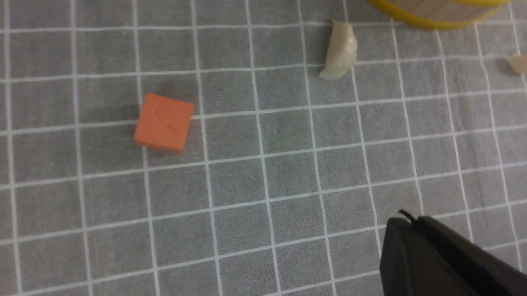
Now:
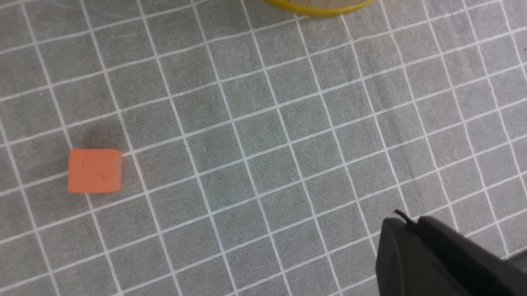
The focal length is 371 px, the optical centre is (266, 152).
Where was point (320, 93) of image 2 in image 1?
[403, 100]
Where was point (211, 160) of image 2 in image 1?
[279, 143]
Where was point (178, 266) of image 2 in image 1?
[223, 250]
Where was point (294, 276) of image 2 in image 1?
[344, 288]
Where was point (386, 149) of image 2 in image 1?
[460, 171]
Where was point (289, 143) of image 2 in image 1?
[362, 143]
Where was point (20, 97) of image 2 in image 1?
[100, 32]
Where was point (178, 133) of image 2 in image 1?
[253, 107]
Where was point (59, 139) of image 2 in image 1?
[129, 84]
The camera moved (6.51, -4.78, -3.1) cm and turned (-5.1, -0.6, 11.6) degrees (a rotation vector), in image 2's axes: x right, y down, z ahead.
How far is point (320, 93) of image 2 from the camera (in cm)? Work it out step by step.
Same point in image 1: (403, 100)
Lens distortion: small
Without the rotation = (403, 100) rotated by (5.1, 0.6, -11.6) degrees = (393, 38)
Shift in x = 393 − 320 = 73 px
Pixels from centre = 393 − 266 = 127 px
Depth = (focal length × move right − pixels from centre × move ahead) / shift = (371 × 6.51 − 127 × (-3.1)) / 73 = (2415.21 − (-393.7)) / 73 = 2808.91 / 73 = 38.5 cm
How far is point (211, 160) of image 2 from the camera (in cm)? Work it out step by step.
Same point in image 1: (279, 143)
Lens distortion: small
Without the rotation = (279, 143) rotated by (5.1, 0.6, -11.6) degrees = (278, 107)
Shift in x = 278 − 211 = 67 px
Pixels from centre = 278 − 266 = 12 px
Depth = (focal length × move right − pixels from centre × move ahead) / shift = (371 × 6.51 − 12 × (-3.1)) / 67 = (2415.21 − (-37.2)) / 67 = 2452.41 / 67 = 36.6 cm
